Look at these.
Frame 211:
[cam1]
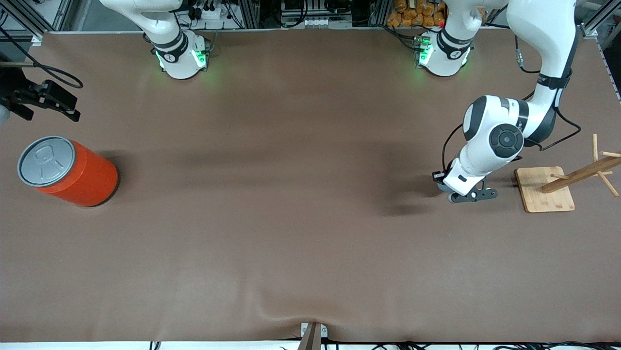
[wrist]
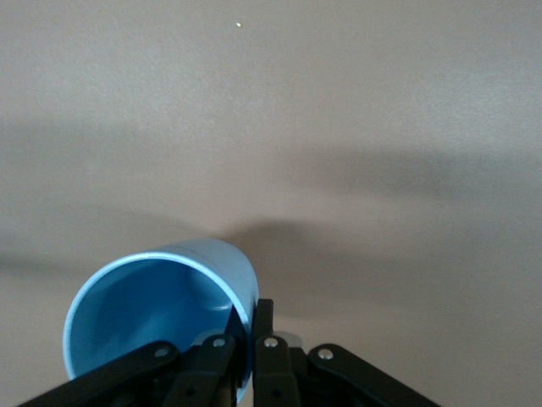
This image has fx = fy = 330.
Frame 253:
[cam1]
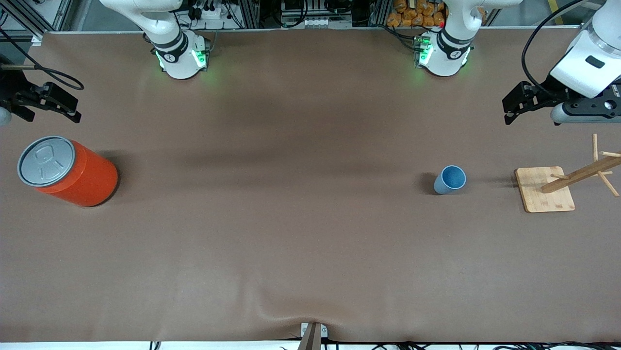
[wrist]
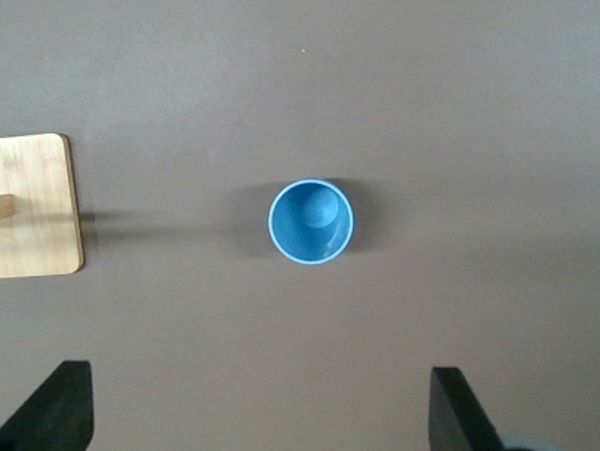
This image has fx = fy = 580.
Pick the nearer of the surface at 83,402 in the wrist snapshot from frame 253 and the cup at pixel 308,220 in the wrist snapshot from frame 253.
The surface at 83,402 in the wrist snapshot from frame 253
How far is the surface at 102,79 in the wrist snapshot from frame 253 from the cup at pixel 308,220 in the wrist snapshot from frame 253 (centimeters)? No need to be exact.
28 centimetres
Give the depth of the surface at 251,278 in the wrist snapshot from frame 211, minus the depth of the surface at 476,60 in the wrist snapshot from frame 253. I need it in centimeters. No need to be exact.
-41 centimetres
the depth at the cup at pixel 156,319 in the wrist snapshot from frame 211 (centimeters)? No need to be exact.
19 centimetres
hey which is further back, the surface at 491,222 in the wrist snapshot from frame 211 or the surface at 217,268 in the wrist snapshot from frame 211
The surface at 491,222 in the wrist snapshot from frame 211
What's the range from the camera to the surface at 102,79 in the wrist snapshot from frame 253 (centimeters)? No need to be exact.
62 centimetres
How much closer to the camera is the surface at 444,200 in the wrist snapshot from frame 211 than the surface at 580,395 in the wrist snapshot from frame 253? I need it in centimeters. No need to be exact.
42 centimetres
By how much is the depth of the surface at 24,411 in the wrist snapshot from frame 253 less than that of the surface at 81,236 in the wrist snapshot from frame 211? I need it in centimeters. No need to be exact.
13 centimetres
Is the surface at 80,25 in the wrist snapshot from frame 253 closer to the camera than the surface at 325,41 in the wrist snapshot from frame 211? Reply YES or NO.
NO
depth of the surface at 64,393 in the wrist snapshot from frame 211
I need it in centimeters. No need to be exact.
9 centimetres
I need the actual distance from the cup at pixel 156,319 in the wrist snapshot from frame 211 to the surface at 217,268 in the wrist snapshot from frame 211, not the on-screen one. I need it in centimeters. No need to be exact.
8 centimetres
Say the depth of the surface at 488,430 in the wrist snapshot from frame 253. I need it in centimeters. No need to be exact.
12 centimetres
